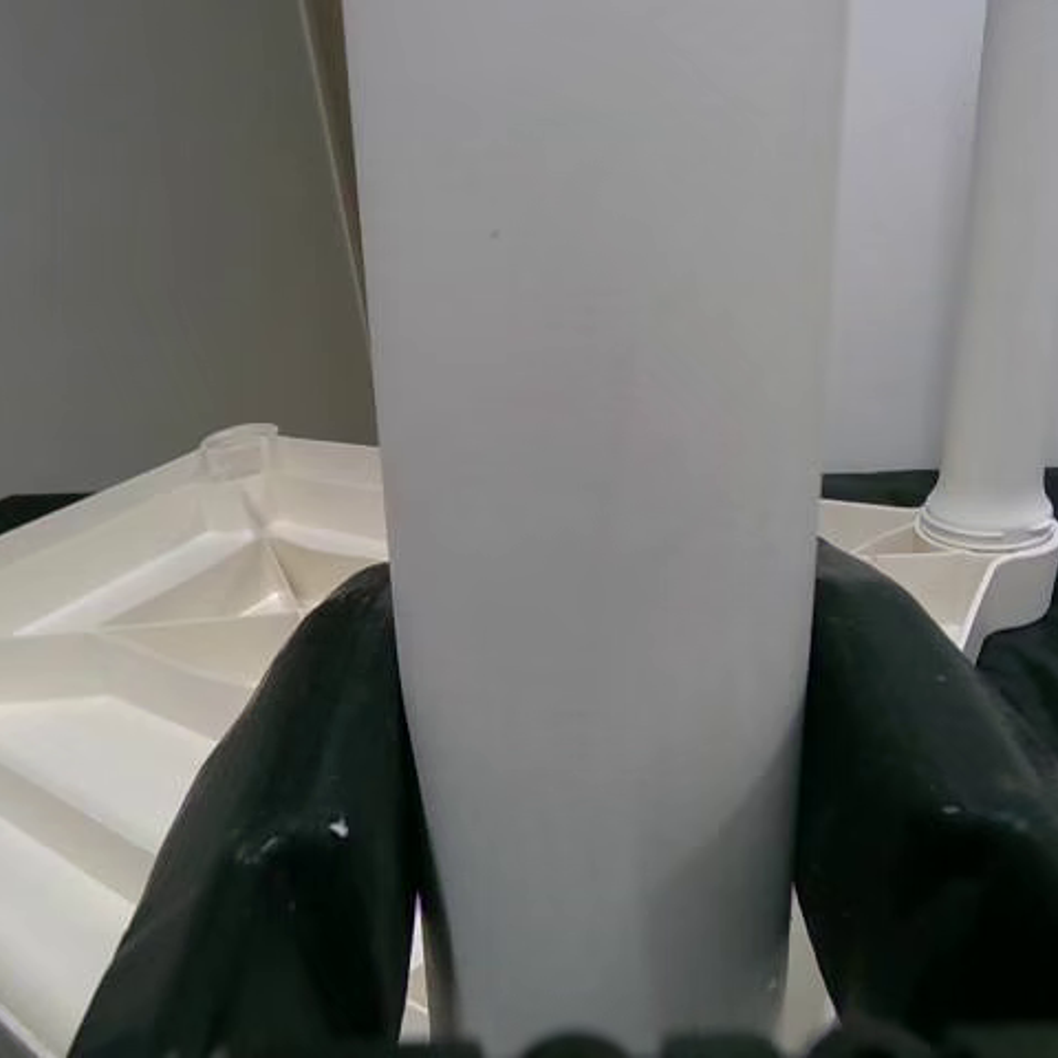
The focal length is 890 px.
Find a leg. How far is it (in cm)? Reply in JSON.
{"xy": [596, 441], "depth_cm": 5.7}
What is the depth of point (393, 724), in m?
0.065
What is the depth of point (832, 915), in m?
0.063
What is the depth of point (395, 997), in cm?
6.3
